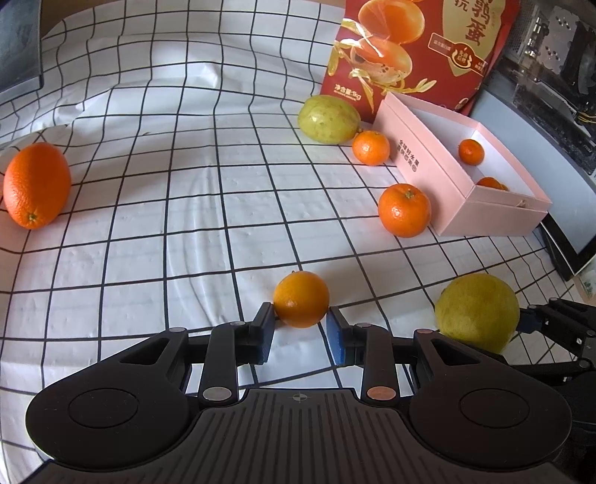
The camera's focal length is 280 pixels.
**Which sits further from the lens, the surface at [278, 239] or the surface at [162, 122]?
A. the surface at [162, 122]
B. the surface at [278, 239]**
A

**What's the distance from my viewpoint to the surface at [440, 95]?
A. 11.0 cm
B. 19.0 cm
C. 32.8 cm**
C

**What's the camera's distance to the surface at [235, 265]?
A. 11.5 cm
B. 18.8 cm**
B

**Depth to the surface at [348, 305], please.
A. 18.6 cm
B. 35.3 cm
C. 67.0 cm**
A

**From the camera, how far is the surface at [218, 254]?
A. 57.4 cm
B. 19.1 cm
C. 11.0 cm
D. 33.1 cm**
B

**Is the surface at [402, 292] in excess of 9 cm from the lens?
A. No
B. Yes**
B

